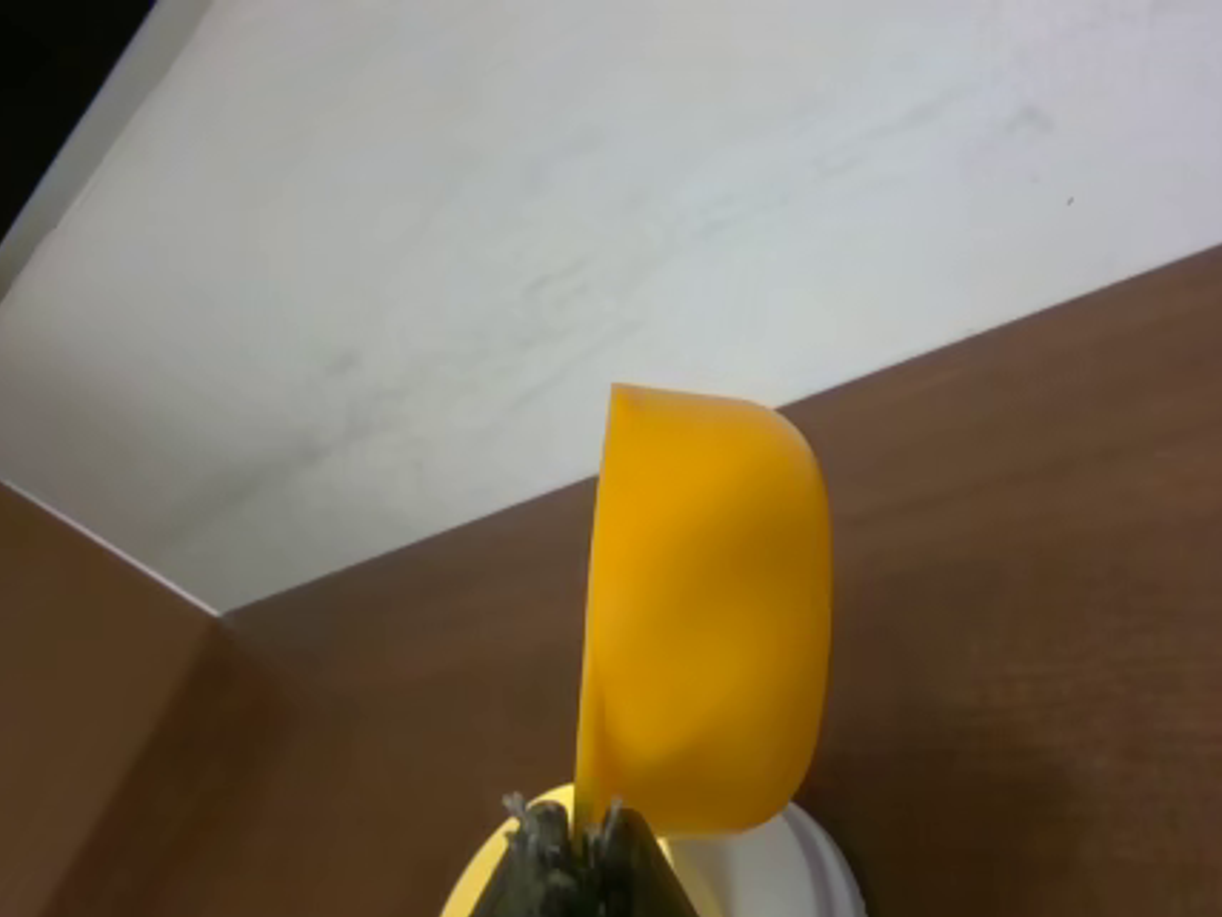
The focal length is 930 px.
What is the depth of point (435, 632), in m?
0.689
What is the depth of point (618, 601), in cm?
10.5
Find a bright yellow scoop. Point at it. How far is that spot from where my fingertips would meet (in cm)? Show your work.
Where the fingertips would meet: pixel (595, 853), depth ≈ 9.5 cm
Bright yellow scoop: pixel (709, 589), depth ≈ 10.7 cm
Forward = object depth - fingertip depth = 10.7 - 9.5 = 1.2 cm
Right of the fingertips ≈ 1.3 cm
Down from the fingertips ≈ -2.6 cm
Distance = sqrt(forward^2 + right^2 + down^2) = sqrt(1.2^2 + 1.3^2 + (-2.6)^2) = 3.1 cm
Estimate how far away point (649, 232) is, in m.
0.502
